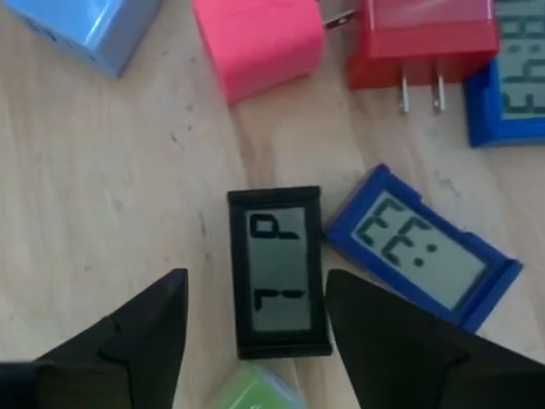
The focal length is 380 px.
Find: distance between gripper tips and the pink block at (261,34). Give it in centimeters.
=> 7.9 cm.
Before approaching the red block at (425,37), how far must I move horizontally and vertically to be lined up? Give it in centimeters.
=> Approximately 5.7 cm to the right and 6.8 cm up.
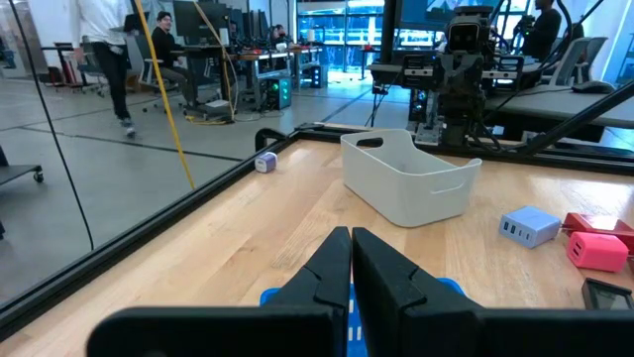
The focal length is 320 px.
Find: distance between gripper tips and the pink block. Give it in centimeters.
=> 38.0 cm.
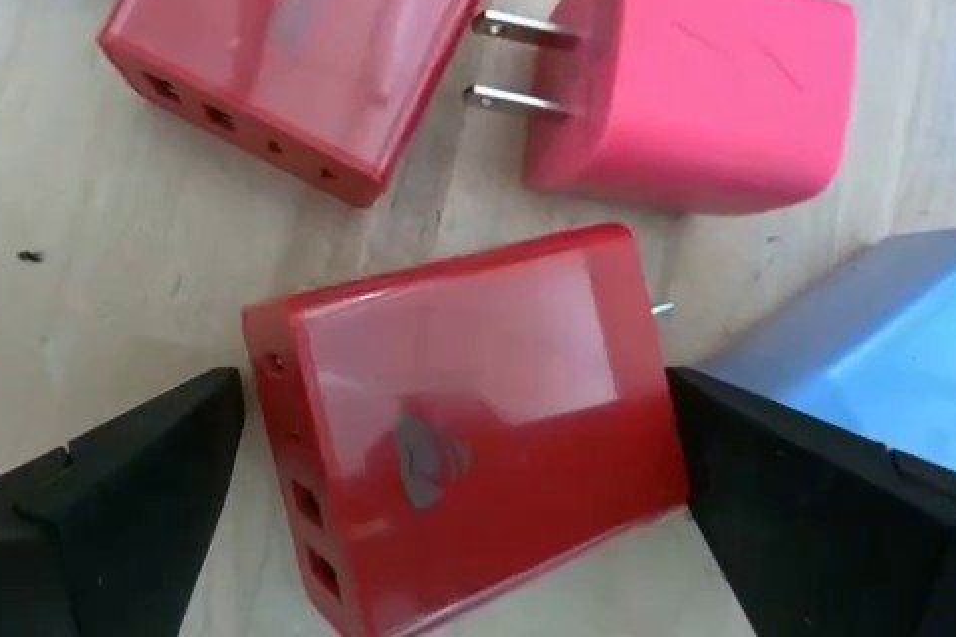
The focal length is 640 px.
Find: distance between gripper tips and the red charger block at (459,376). Give it in centimeters.
=> 2.4 cm.
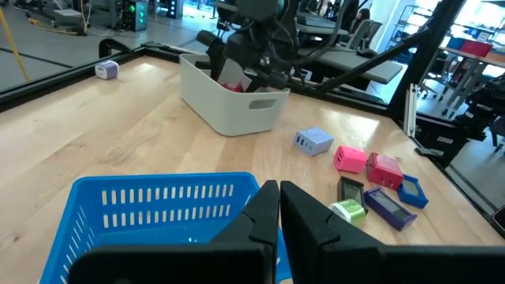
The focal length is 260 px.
Find: distance between gripper tips and the pink block at (349,158). Give it in centimeters.
=> 33.0 cm.
